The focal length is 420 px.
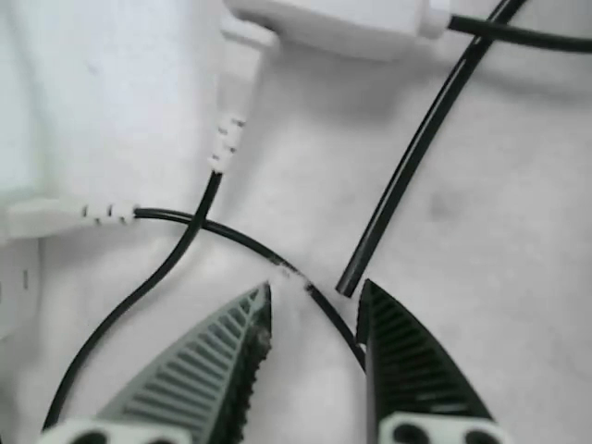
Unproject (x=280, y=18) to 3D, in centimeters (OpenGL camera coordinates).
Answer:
(-0.1, 5.1, -10.9)

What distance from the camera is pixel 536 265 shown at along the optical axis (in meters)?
0.135

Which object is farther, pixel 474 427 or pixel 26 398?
pixel 26 398

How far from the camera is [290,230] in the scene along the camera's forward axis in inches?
5.68

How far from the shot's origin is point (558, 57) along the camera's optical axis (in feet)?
0.410

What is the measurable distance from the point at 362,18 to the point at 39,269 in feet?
0.448

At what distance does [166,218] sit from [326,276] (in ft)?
0.190

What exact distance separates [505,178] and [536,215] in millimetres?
15

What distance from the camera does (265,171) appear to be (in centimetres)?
14.3

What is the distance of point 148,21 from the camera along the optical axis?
144 millimetres

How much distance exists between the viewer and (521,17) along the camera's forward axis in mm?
127

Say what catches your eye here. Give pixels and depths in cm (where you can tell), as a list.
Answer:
- thin black cable (240, 238)
- white outlet block (342, 22): 10.6 cm
- white plug (235, 80): 11.6 cm

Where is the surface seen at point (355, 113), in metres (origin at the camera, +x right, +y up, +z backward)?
(0.023, 0.034, -0.138)

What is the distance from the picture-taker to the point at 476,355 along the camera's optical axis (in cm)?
14.1

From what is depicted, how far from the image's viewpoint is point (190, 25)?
142 mm

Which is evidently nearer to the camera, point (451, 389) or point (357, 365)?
point (451, 389)

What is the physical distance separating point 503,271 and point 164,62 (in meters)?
0.132
